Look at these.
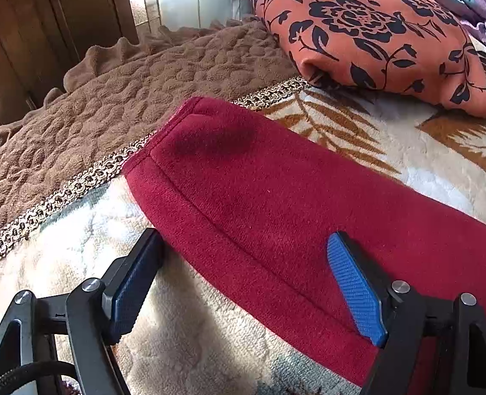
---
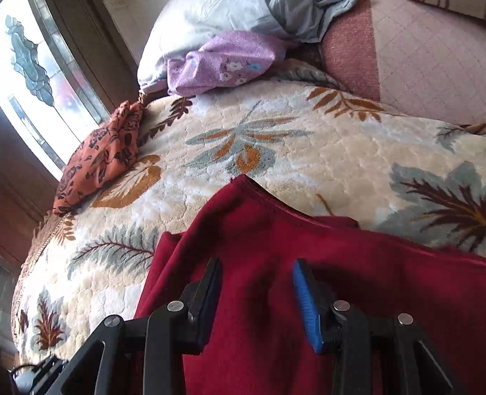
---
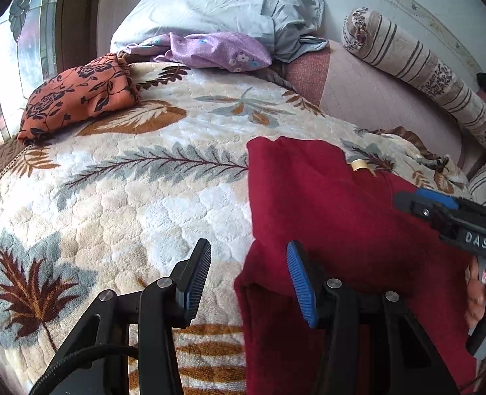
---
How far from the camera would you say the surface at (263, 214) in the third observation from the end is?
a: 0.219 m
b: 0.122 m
b
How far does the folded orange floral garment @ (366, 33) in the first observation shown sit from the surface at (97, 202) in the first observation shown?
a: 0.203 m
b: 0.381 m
a
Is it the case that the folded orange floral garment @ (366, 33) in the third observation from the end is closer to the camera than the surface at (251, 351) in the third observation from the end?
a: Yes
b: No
b
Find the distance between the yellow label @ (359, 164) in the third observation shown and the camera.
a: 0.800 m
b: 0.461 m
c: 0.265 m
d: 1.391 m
c
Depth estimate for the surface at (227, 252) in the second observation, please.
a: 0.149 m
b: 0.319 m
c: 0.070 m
a
